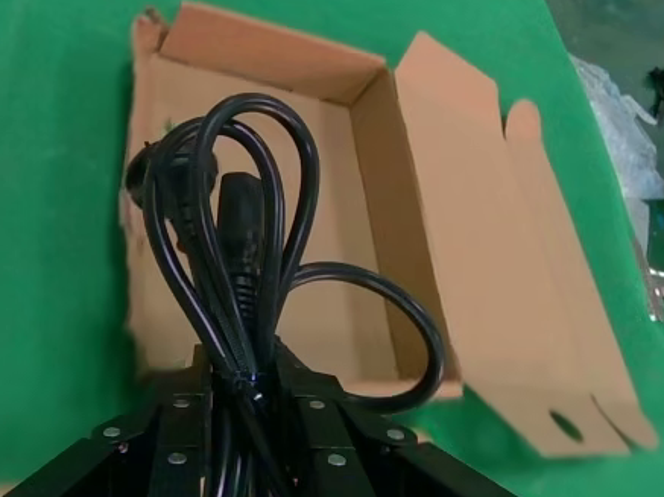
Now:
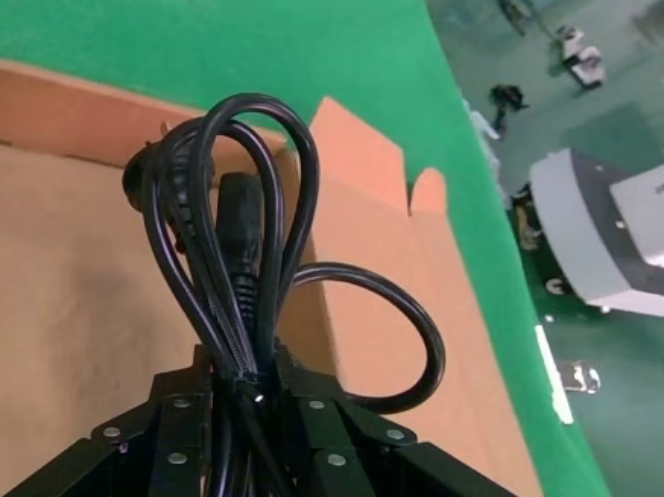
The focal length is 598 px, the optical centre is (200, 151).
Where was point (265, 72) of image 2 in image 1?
[375, 23]
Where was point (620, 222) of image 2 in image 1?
out of view
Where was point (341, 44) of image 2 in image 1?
[444, 3]
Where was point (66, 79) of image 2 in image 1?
[227, 12]
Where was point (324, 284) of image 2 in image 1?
[415, 159]
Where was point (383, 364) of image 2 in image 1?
[466, 226]
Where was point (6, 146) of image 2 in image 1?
[186, 64]
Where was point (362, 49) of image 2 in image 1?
[464, 7]
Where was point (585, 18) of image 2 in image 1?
out of view
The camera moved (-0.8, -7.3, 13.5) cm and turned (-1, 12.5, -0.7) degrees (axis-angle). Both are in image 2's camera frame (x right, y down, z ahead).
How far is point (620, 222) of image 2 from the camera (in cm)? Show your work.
Match in image 1: out of view, so can't triangulate
Estimated depth ≈ 201.2 cm
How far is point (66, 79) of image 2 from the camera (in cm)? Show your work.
Match in image 1: (227, 12)
Lens distortion: small
Corrected for the turn = (227, 12) rotated by (1, -12.5, 0.7) degrees = (97, -2)
Parallax in y = -2 - 79 = -81 px
Pixels from centre = -2 - 151 = -153 px
Depth = (focal length · move down - pixels from centre · move ahead) / parallax = (598 · (-7.3) - (-153) · 13.5) / (-81) = (-4365.4 - (-2065.5)) / (-81) = -2299.9 / (-81) = 28.4 cm
